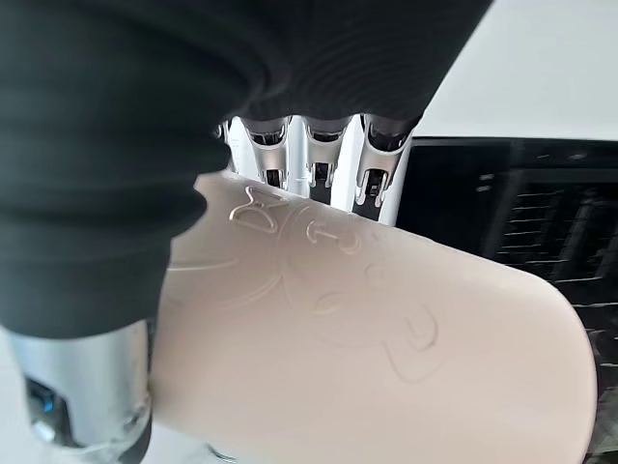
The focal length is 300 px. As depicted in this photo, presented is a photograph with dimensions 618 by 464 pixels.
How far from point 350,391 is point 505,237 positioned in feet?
0.885

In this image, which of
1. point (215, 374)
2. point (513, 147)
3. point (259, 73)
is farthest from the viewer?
point (513, 147)

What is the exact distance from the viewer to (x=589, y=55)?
210 mm

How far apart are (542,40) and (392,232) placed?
0.731 feet

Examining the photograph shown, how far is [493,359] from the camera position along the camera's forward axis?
0.277ft

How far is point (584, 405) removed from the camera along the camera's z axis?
85 millimetres

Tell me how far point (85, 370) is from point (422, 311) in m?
0.082

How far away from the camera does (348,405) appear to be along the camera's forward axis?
0.262ft

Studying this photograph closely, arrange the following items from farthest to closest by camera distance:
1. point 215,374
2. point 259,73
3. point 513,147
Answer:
point 513,147 → point 215,374 → point 259,73

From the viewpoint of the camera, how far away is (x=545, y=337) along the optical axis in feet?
0.291

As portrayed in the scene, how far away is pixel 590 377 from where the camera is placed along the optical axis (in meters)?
0.088

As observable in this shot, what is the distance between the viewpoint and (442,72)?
6.9 centimetres

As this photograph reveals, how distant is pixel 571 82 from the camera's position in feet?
0.715

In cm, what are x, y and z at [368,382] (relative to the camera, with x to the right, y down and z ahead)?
(1.9, 3.5, 8.0)

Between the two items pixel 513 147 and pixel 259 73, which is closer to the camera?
pixel 259 73

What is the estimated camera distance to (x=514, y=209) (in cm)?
26.3

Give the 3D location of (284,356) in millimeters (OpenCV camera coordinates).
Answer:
(-3, 28, 80)

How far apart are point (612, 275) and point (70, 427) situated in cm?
43.7

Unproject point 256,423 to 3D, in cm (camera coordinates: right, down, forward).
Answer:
(-1.0, 4.6, 8.0)

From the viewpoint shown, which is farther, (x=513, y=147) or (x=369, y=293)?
(x=513, y=147)

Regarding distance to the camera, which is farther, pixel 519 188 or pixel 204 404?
pixel 519 188

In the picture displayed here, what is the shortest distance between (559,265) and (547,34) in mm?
212

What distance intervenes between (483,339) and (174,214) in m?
0.087
